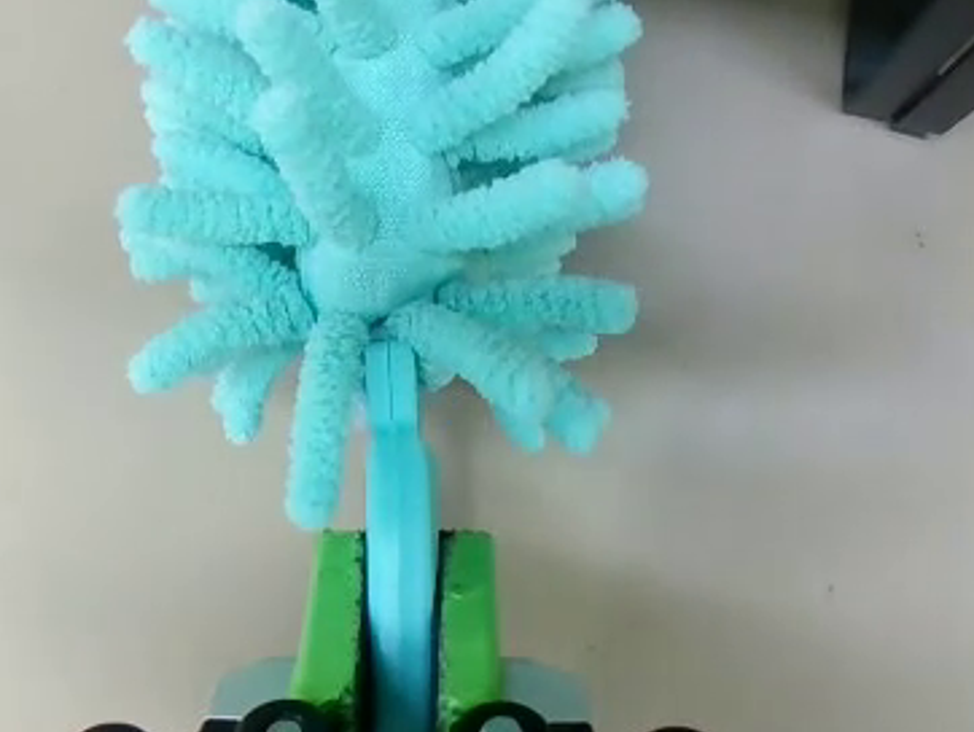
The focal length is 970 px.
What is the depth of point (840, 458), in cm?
18.6
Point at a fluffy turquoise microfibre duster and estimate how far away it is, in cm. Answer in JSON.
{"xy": [386, 106], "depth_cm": 11.2}
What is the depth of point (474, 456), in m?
0.204
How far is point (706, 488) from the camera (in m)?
0.193
